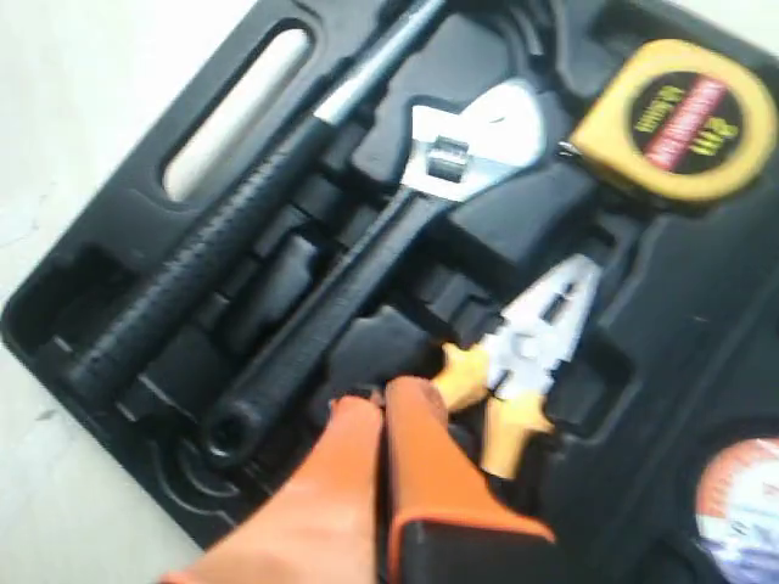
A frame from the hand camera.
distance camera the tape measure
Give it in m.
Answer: Roughly 0.221 m
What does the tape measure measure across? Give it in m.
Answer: Roughly 0.060 m
